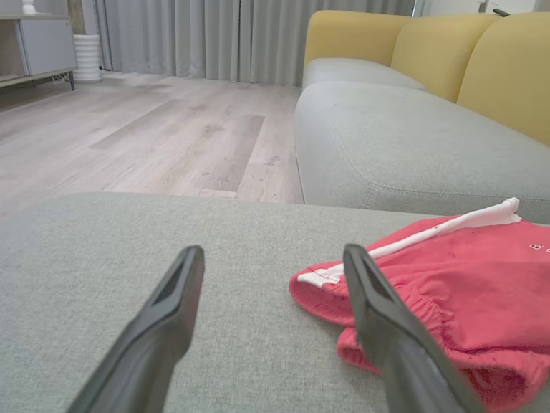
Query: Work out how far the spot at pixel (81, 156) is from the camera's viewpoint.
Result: The camera is 4.7 ft from the spot at pixel (81, 156).
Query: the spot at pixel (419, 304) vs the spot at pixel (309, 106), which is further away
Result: The spot at pixel (309, 106) is further away.
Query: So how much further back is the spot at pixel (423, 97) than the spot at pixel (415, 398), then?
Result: Just about 3.9 ft.
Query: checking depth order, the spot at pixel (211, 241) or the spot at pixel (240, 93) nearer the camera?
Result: The spot at pixel (211, 241).
